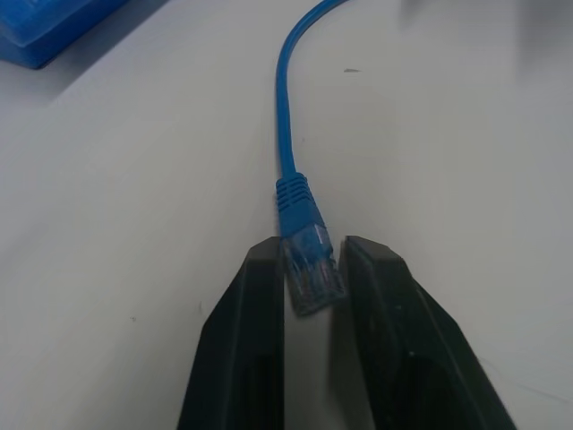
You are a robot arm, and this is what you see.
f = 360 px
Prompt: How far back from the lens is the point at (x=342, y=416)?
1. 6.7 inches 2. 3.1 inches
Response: 2

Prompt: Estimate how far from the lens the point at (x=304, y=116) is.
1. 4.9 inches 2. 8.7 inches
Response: 1

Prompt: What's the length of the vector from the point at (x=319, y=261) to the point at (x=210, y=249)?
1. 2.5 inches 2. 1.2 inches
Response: 2

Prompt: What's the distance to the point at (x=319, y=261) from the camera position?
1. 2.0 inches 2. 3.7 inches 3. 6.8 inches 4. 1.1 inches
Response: 2

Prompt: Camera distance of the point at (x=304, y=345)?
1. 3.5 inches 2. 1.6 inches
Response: 1

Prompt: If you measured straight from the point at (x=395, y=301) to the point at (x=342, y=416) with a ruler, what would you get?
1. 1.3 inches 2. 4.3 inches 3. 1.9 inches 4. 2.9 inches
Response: 1

